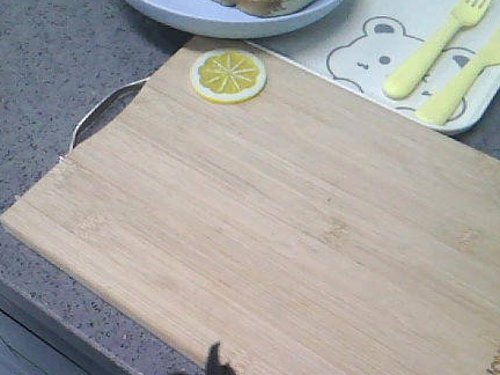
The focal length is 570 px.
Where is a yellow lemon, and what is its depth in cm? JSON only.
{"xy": [227, 75], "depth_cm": 43.7}
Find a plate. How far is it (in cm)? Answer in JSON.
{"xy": [193, 14], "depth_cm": 47.2}
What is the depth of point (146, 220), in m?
0.377
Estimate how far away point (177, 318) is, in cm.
34.2
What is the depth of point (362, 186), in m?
0.388
